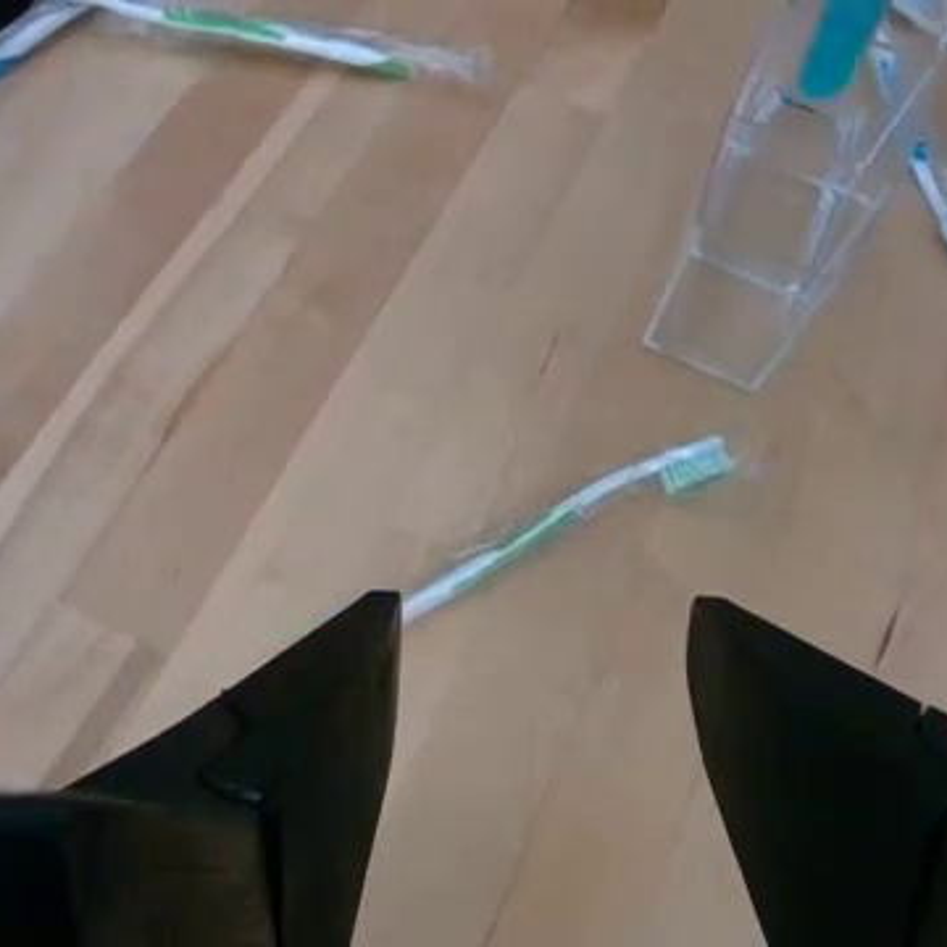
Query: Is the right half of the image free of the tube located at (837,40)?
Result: No.
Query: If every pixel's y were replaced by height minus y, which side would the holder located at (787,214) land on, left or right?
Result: Right.
